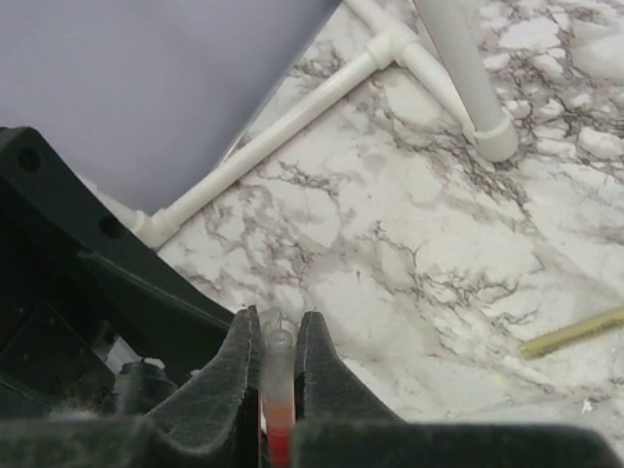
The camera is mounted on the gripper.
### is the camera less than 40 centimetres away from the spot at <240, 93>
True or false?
false

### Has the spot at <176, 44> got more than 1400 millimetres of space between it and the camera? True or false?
false

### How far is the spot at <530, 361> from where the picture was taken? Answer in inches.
about 15.6 inches

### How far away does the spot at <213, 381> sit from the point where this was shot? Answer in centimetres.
about 9.4 centimetres

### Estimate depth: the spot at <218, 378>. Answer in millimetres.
about 96 millimetres

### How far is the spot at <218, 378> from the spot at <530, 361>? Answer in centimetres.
about 35.7 centimetres

